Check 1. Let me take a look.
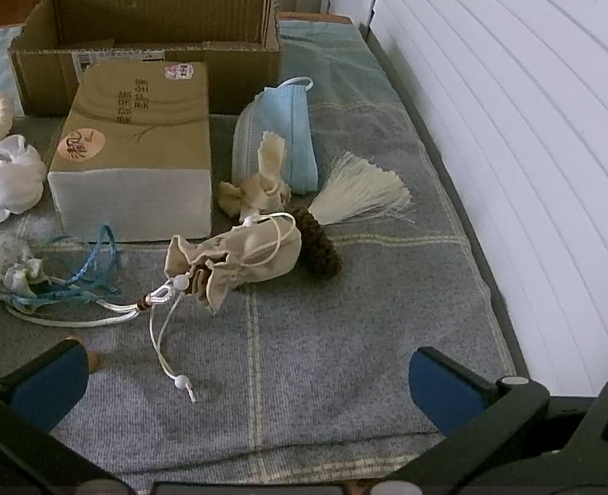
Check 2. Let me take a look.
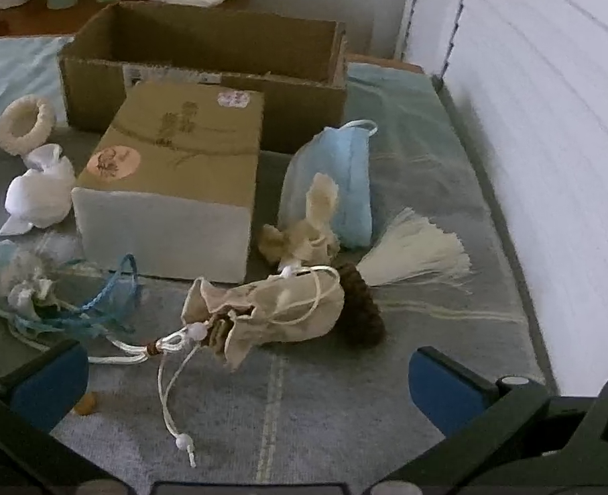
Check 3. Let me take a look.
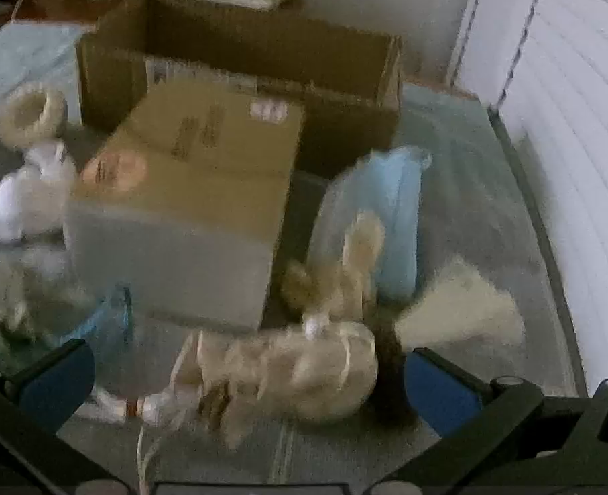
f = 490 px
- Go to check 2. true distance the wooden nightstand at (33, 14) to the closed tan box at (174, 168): 28.8 inches
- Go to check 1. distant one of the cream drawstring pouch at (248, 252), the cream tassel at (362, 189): The cream tassel
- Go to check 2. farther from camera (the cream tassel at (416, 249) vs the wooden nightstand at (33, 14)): The wooden nightstand
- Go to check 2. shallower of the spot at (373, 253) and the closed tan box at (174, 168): The closed tan box at (174, 168)
